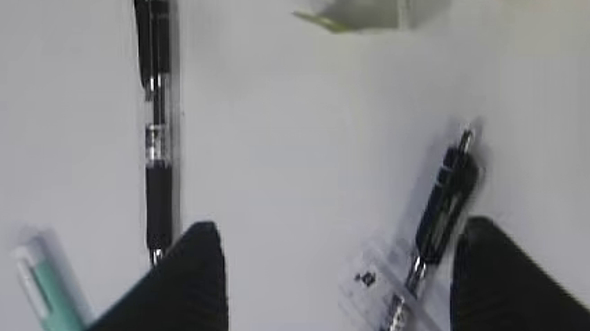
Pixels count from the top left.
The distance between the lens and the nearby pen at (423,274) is 293 millimetres.
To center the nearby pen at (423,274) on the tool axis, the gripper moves 41 millimetres right and 118 millimetres down.
